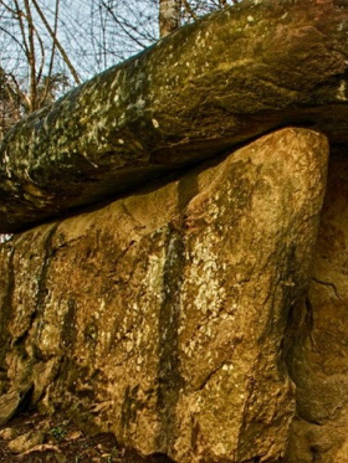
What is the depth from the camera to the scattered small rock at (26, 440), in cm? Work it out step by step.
Edges: (8, 450), (43, 432)
Physical span across the view ≈ 20.7 cm
Apparent span = √((43 − 8)² + (450 − 432)²) = 39 px
Focal length ≈ 810 px
Depth = focal length × physical span / apparent span = 810 × 20.7 / 39 = 429.9 cm
